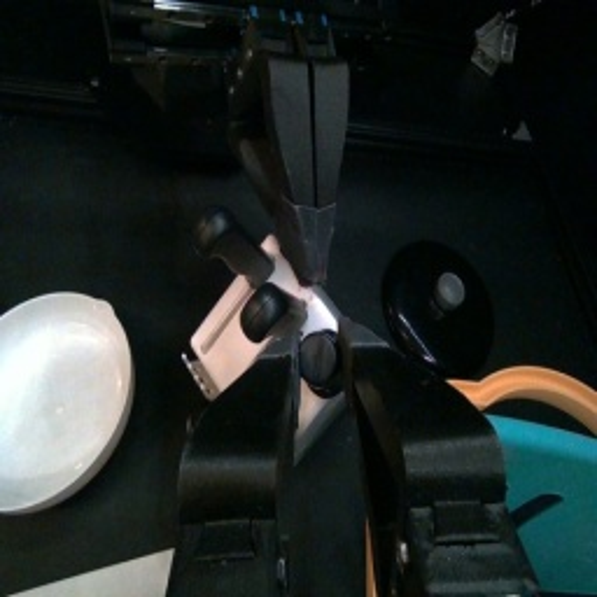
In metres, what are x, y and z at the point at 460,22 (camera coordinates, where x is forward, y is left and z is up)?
(0.611, -0.274, 0.351)

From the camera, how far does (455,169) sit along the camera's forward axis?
517 millimetres

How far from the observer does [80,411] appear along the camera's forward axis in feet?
0.961

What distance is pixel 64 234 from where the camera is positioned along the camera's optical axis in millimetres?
367

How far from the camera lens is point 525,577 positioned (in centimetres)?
6.3

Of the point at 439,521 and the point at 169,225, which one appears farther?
the point at 169,225

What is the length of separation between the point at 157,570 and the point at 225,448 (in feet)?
0.796

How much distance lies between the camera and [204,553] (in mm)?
68

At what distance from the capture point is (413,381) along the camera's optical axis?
0.307ft

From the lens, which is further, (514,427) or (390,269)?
(390,269)

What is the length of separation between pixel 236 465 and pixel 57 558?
267mm

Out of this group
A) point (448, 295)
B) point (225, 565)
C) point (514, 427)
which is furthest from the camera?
point (448, 295)

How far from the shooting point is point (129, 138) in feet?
1.429

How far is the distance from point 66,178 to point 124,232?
3.48 inches

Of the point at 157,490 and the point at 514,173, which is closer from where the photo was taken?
the point at 157,490

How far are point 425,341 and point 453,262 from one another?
0.101 m

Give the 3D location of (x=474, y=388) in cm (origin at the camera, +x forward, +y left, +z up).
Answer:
(20.9, -10.1, -3.8)

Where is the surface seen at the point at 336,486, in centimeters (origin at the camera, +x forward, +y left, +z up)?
(31.7, -3.4, -12.1)

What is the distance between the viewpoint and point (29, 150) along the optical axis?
1.332 feet

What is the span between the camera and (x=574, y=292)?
0.453 metres

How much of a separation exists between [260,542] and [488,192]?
1.762ft

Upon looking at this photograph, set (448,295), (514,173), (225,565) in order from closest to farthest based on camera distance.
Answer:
(225,565)
(448,295)
(514,173)

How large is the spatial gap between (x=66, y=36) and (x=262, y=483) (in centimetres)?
58.3
